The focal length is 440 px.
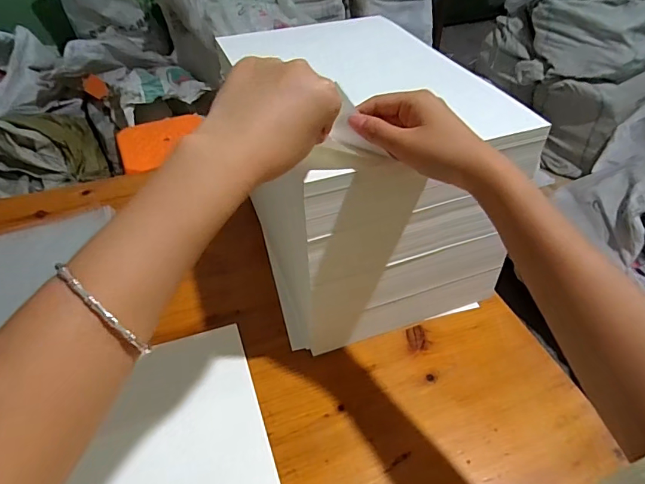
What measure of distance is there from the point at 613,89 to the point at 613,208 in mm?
654

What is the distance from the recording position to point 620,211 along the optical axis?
1.257 metres

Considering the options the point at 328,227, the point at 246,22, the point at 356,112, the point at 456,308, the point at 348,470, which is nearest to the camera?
the point at 356,112

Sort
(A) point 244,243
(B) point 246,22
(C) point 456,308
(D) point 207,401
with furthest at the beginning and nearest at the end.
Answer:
(B) point 246,22 → (A) point 244,243 → (C) point 456,308 → (D) point 207,401

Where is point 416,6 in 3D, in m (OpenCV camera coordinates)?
(0.540, -1.348, 2.442)

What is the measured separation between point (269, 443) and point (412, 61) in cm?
50.5

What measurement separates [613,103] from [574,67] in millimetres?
208

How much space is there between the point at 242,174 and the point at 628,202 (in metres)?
1.360

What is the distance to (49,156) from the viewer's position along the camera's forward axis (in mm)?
1618

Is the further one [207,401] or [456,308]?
[456,308]

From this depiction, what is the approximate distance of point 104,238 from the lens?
0.695 ft

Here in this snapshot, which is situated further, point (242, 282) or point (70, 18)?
point (70, 18)

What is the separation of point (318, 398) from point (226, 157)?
351 millimetres

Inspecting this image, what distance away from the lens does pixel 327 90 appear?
0.915 feet

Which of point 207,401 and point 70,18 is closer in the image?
point 207,401

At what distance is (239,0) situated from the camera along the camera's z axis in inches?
64.87

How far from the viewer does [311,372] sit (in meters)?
0.531

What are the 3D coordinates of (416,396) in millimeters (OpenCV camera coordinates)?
(110, 180, 511)

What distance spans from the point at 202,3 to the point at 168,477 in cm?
172.4

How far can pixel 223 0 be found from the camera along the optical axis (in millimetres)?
1661

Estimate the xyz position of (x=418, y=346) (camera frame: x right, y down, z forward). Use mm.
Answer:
(122, 133, 558)

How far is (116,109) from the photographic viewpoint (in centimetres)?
168.9

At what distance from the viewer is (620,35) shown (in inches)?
60.18
